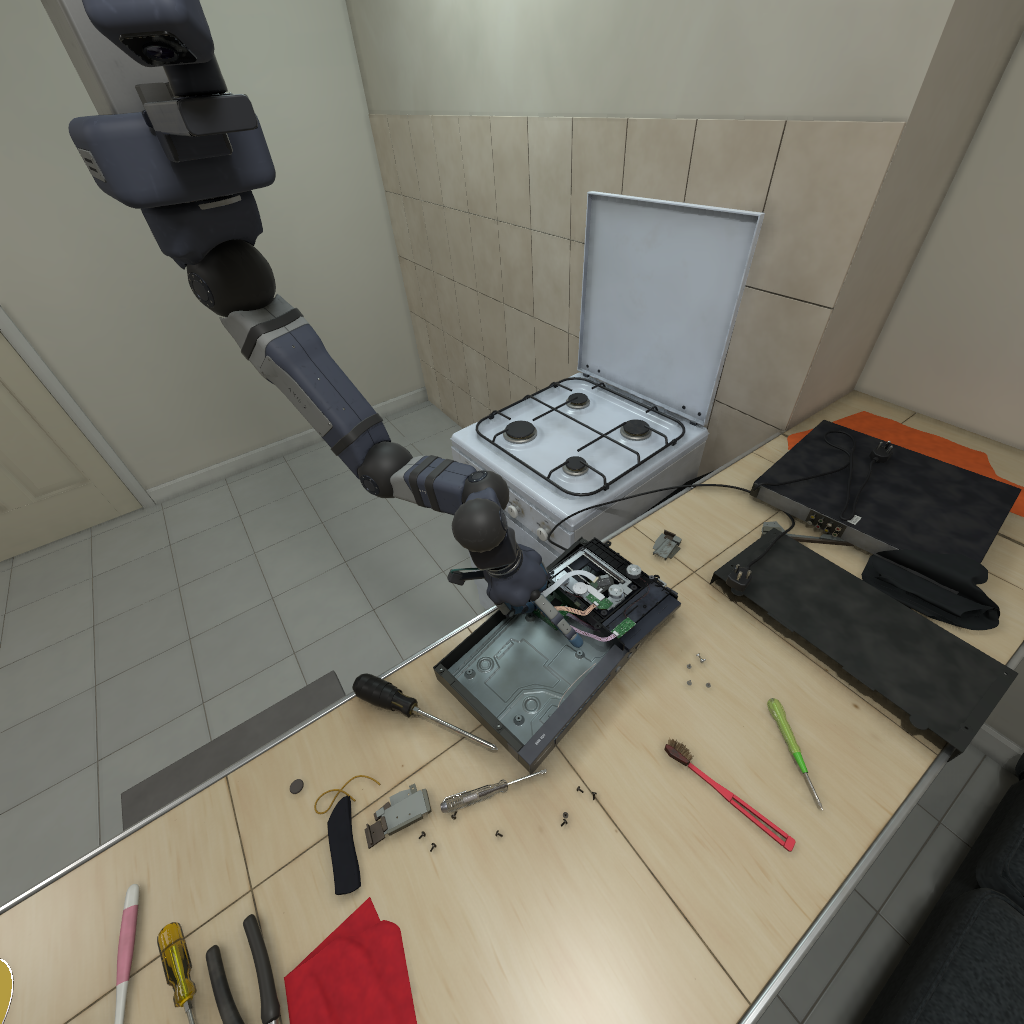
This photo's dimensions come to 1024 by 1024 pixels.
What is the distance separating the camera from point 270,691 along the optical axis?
172.9 cm

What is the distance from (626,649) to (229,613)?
1.893 metres

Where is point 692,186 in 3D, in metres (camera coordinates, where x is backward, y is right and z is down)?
(-1.101, 0.422, -0.761)

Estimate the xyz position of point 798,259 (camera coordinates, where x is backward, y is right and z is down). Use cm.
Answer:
(-98.5, 59.9, -52.8)

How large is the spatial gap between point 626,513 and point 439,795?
807mm

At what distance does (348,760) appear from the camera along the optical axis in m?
0.671

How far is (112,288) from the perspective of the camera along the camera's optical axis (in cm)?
201.9

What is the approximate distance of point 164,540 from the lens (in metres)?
2.361

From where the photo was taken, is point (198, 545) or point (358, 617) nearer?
point (358, 617)

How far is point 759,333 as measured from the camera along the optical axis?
112.2 cm

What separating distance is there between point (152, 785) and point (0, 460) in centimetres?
196.8

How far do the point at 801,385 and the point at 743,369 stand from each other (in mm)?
149

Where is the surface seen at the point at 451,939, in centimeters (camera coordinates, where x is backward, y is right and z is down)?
(-52.5, -6.7, 47.6)

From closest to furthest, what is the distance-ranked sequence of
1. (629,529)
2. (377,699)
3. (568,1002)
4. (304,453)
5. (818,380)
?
(568,1002)
(377,699)
(629,529)
(818,380)
(304,453)

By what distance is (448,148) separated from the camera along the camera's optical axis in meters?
1.807

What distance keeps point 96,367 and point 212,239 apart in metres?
2.153

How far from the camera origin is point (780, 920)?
1.702 ft

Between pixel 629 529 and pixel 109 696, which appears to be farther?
pixel 109 696

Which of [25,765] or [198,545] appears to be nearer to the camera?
[25,765]

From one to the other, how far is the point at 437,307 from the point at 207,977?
2.527 metres

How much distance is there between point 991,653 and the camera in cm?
72.5

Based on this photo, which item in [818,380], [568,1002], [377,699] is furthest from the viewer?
[818,380]

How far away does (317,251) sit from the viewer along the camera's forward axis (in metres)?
2.382
